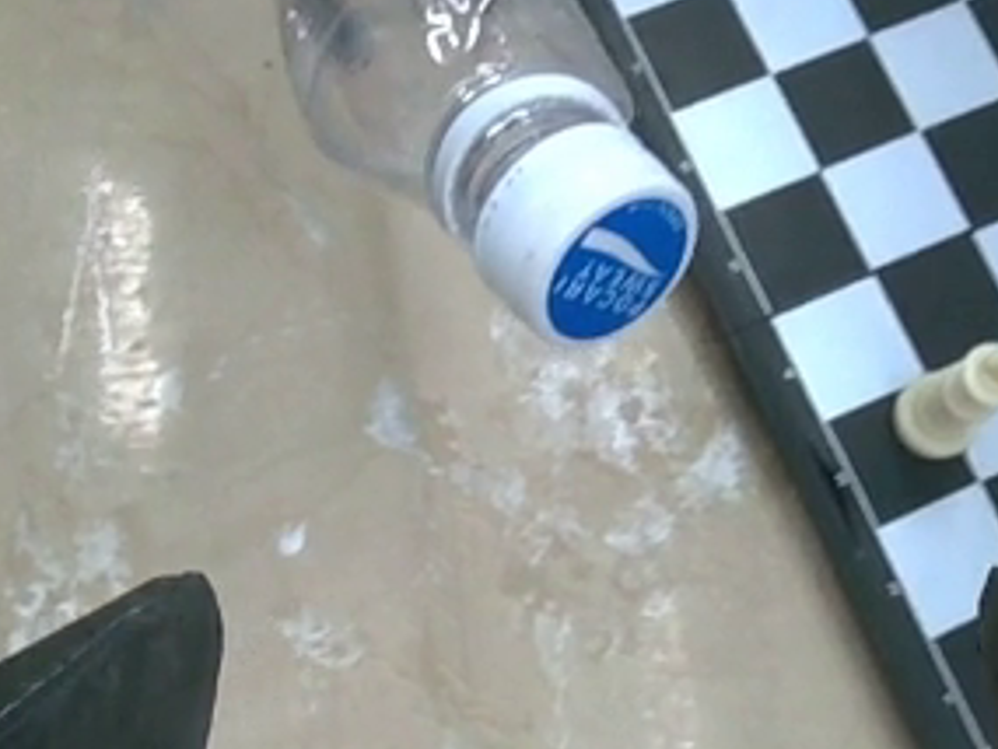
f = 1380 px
the white cap at [586, 236] width - 0.028 metres
the white cap at [586, 236] depth value - 0.186 metres
